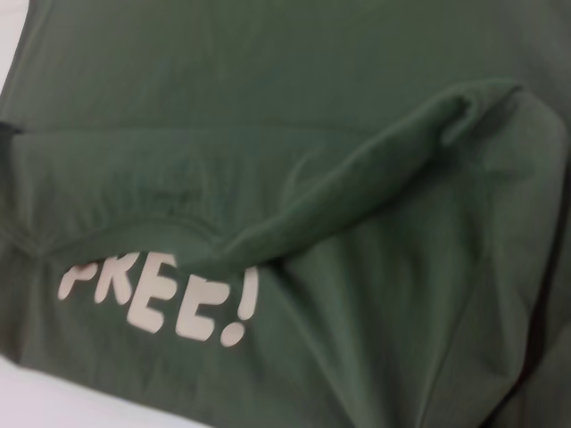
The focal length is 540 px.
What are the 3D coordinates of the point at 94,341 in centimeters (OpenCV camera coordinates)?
(-12.7, 8.1, 35.2)

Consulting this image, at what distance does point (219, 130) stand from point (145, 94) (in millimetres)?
95

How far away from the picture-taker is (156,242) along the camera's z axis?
0.347m

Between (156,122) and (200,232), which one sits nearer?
(200,232)

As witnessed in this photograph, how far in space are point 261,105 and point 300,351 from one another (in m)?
0.156

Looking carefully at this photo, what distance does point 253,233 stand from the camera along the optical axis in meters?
0.298

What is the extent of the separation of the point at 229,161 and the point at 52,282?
0.172m

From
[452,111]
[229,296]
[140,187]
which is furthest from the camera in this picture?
[140,187]

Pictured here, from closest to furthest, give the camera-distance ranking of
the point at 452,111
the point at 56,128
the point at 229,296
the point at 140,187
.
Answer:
the point at 452,111 → the point at 229,296 → the point at 140,187 → the point at 56,128

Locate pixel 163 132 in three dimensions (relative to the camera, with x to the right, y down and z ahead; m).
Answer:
(-0.089, -0.058, 0.379)

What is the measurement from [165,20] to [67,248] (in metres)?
0.191

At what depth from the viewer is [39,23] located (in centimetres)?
55.0

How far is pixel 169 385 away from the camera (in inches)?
12.01

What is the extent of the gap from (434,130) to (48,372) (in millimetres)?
292

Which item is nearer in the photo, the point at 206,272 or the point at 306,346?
the point at 306,346

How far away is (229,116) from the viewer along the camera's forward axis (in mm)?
351

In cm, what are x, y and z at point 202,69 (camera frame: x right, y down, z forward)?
(-6.2, -10.3, 38.3)

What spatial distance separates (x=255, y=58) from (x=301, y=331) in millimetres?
186

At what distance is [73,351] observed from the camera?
0.359 m

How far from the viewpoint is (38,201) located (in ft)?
1.412

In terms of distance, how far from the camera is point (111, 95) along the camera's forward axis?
1.423ft

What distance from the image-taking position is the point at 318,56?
1.071 ft

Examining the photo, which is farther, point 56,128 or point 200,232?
point 56,128
